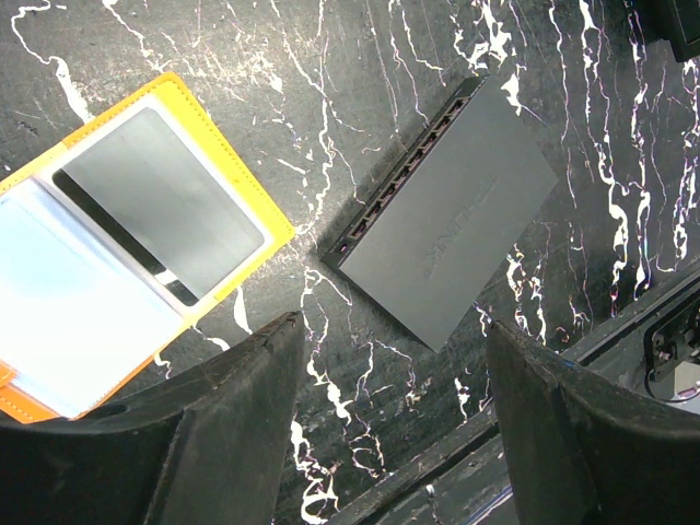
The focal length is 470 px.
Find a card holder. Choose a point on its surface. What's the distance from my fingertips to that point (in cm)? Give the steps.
Where the fingertips would meet: at (392, 323), depth ≈ 14.9 cm
Card holder: at (101, 248), depth ≈ 21.8 cm
Ahead = object depth - fingertip depth = 21.8 - 14.9 = 6.9 cm
Right of the fingertips ≈ -13.7 cm
Down from the fingertips ≈ -2.6 cm
Straight-line distance = sqrt(ahead^2 + right^2 + down^2) = sqrt(6.9^2 + (-13.7)^2 + (-2.6)^2) = 15.6 cm
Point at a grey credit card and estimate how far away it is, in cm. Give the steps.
Position in the image: (137, 181)
Opposite edges: (100, 141), (222, 279)
Apparent span = sqrt((222 - 100)^2 + (279 - 141)^2) = 184 px
Real span ≈ 8.6 cm
Distance = focal length * real span / apparent span = 470 * 8.6 / 184 = 22.0 cm
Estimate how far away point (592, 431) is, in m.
0.068
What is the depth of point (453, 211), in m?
0.305
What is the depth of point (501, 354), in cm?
12.6
